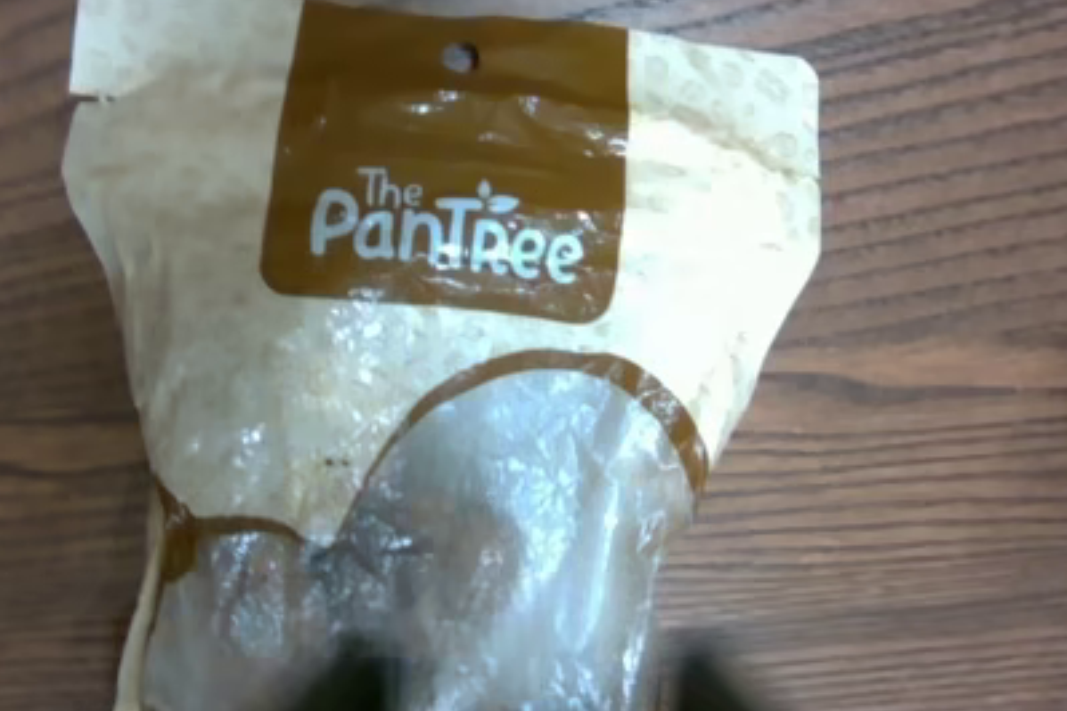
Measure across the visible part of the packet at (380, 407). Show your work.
Actual size ≈ 12.9 cm
Endpoints: (138, 406), (743, 410)
Size in the image = √((743 - 138)² + (410 - 406)²) = 605 px
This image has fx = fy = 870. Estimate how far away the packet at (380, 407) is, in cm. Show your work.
Distance from the camera = focal length × actual size / size in the image = 870 × 12.9 / 605 = 18.6 cm
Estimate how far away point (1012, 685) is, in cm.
24.0
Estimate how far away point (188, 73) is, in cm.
18.3
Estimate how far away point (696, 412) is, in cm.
19.0
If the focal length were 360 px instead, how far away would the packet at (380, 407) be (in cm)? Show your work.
Distance from the camera = focal length × actual size / size in the image = 360 × 12.9 / 605 = 7.7 cm
